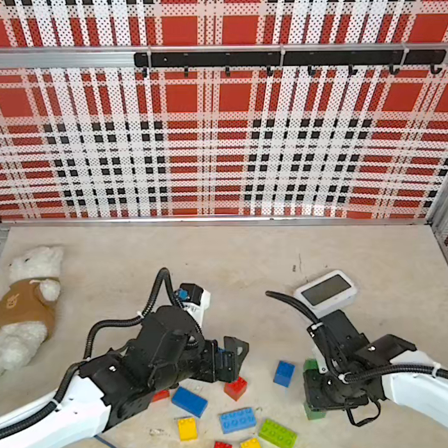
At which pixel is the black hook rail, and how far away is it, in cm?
(393, 60), 91.3 cm
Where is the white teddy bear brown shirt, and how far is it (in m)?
(22, 320), 0.948 m
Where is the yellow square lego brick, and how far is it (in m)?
(187, 428), 0.867 m
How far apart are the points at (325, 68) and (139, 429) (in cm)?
81.0
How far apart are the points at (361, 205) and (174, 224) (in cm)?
50.5
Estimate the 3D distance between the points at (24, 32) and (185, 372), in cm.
70.8
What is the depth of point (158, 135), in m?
1.09
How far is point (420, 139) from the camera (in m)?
1.10
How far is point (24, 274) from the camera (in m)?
1.02
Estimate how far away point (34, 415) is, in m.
0.50
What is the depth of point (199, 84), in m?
0.99
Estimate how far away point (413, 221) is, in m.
1.26
